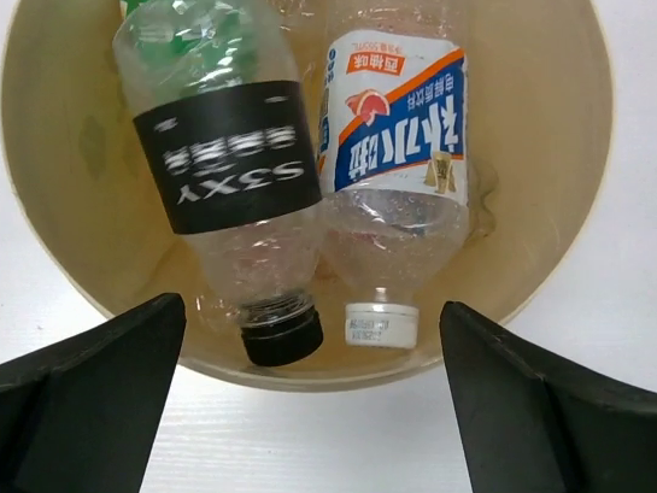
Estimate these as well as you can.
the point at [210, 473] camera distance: 36.8 cm
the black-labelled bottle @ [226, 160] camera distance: 15.3 cm
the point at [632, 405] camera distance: 6.4 cm
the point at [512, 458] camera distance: 8.9 cm
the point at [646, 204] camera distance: 44.1 cm
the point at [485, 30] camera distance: 23.5 cm
